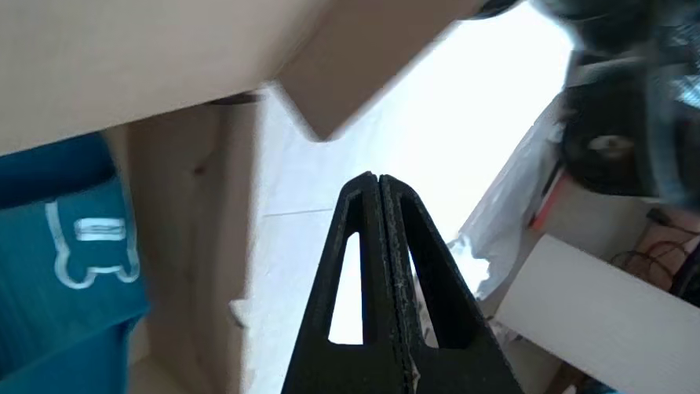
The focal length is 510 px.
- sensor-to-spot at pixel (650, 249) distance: 1.4 meters.
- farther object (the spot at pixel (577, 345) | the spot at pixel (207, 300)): The spot at pixel (577, 345).
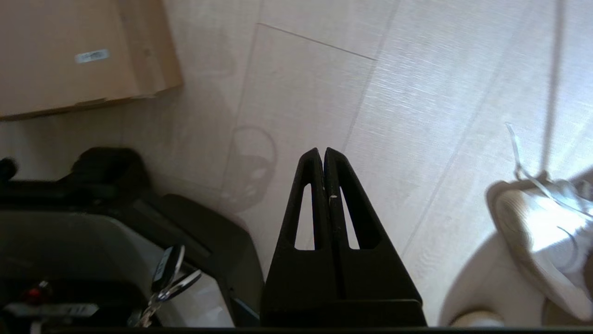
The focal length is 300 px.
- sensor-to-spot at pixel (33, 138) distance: 0.6 meters.
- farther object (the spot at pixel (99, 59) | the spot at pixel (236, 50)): The spot at pixel (236, 50).
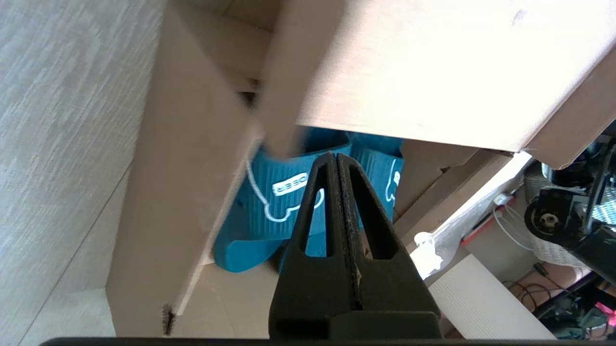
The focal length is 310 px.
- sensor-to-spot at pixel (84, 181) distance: 0.2 meters.
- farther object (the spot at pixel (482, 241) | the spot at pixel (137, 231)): The spot at pixel (482, 241).
